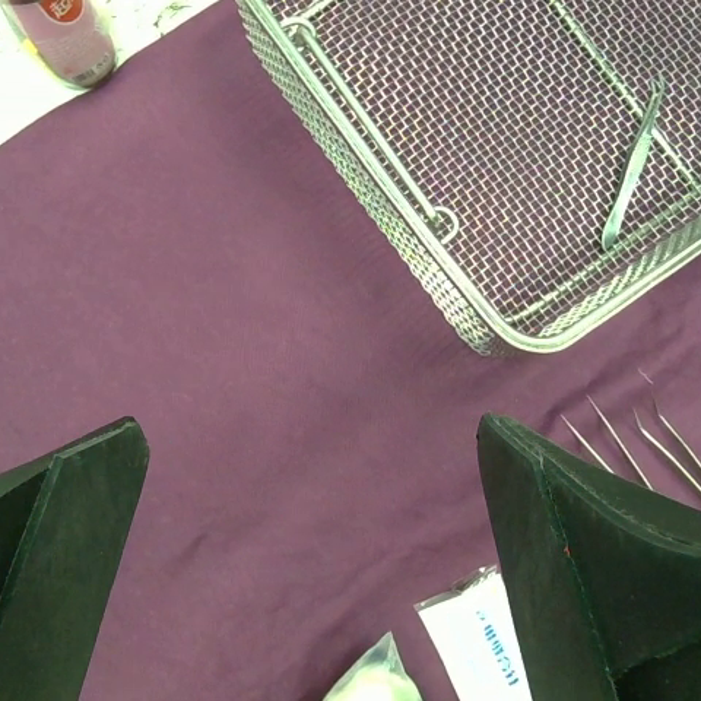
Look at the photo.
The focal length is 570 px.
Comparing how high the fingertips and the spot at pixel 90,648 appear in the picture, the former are higher.
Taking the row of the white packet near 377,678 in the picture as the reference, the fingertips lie above it.
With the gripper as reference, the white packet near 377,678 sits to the right.
